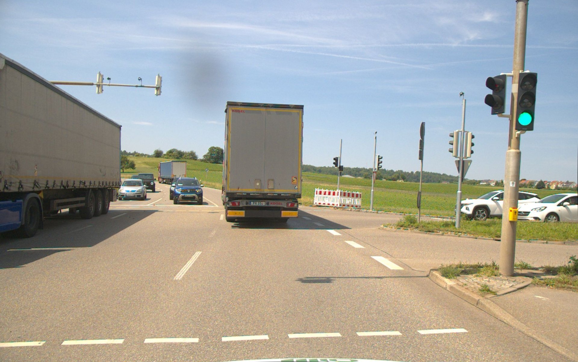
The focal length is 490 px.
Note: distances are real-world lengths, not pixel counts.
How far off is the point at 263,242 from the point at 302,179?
11.8ft

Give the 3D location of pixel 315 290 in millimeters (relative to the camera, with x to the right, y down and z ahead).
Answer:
(315, 1574, 7125)

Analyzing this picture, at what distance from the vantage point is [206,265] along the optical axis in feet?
29.9

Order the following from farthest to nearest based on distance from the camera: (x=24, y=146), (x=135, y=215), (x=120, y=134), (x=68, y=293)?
1. (x=120, y=134)
2. (x=135, y=215)
3. (x=24, y=146)
4. (x=68, y=293)

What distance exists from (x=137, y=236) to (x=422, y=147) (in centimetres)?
996

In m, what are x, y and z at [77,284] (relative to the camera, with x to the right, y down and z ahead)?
(-3.23, 1.51, 7.27)

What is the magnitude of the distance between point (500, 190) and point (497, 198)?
3.73ft

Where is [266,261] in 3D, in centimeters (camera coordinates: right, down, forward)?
(-53, 156, 954)

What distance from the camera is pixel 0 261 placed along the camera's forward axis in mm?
9253

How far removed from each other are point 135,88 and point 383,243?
1462cm

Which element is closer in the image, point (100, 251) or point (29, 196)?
point (100, 251)

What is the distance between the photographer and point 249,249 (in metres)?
11.4

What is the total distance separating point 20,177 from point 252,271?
660cm

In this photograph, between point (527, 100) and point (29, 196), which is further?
point (29, 196)

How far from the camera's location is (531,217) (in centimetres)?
2117

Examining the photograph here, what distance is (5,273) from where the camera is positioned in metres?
7.89

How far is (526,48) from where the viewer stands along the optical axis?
773cm

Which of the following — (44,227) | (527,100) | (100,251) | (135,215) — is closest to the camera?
(527,100)

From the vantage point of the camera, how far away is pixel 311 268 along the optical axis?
29.1 ft

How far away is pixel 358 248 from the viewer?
1177 cm

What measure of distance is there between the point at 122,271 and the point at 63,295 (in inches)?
72.2

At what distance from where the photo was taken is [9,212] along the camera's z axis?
11180 millimetres

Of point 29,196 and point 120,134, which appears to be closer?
point 29,196
